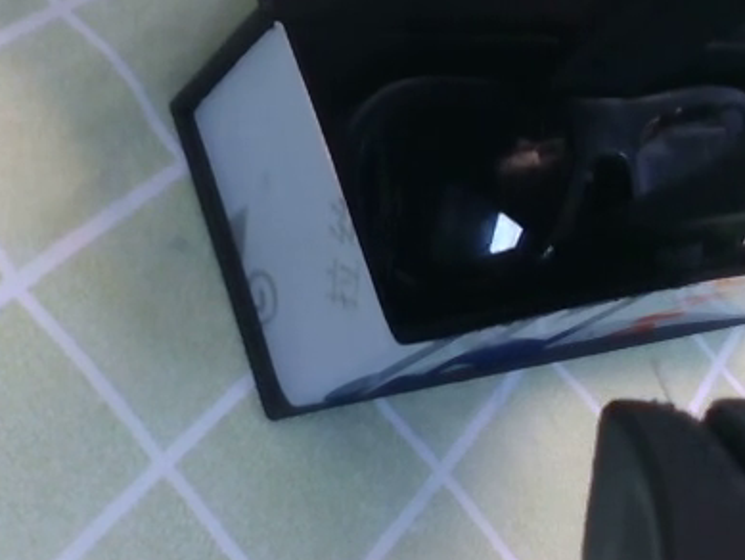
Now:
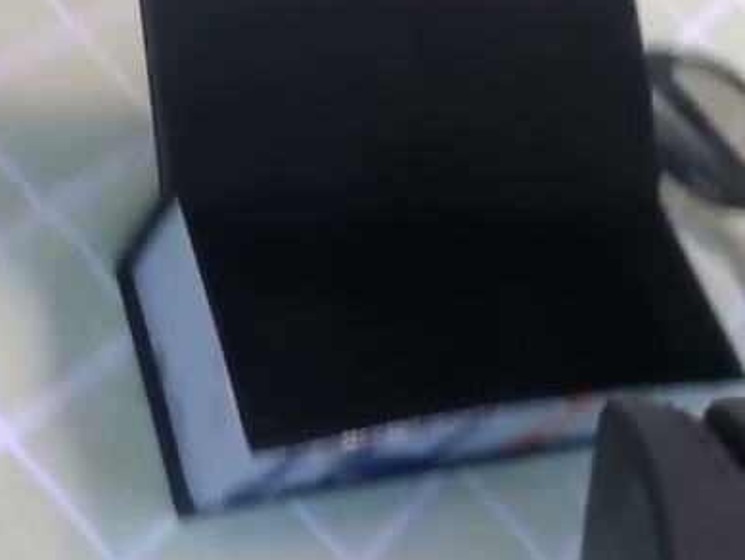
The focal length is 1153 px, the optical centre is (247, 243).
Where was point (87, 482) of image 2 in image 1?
[119, 349]
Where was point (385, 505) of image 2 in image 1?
[469, 397]
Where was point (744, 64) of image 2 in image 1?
out of view
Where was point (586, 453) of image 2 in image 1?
[679, 349]
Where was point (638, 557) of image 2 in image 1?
on the gripper
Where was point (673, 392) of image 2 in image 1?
out of view
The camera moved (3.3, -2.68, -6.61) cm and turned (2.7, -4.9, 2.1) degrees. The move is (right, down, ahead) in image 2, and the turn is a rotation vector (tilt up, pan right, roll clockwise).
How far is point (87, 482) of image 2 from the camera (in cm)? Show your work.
Match in image 1: (119, 349)
Lens distortion: small
Corrected for the turn = (119, 349) rotated by (-2.7, 4.9, -2.1) degrees = (223, 406)
Disparity in x = 223 - 87 = 136 px
Pixels from centre = 223 - 247 = -24 px
Depth = (focal length * move right - pixels from centre * move ahead) / disparity = (1153 * 3.3 - (-24) * (-6.61)) / 136 = (3804.9 - 158.64) / 136 = 3646.26 / 136 = 26.8 cm
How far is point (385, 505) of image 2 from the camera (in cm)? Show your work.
Match in image 1: (469, 397)
Lens distortion: small
Corrected for the turn = (469, 397) rotated by (-2.7, 4.9, -2.1) degrees = (582, 446)
Disparity in x = 582 - 385 = 197 px
Pixels from centre = 582 - 247 = 335 px
Depth = (focal length * move right - pixels from centre * move ahead) / disparity = (1153 * 3.3 - 335 * (-6.61)) / 197 = (3804.9 - (-2214.35)) / 197 = 6019.25 / 197 = 30.6 cm
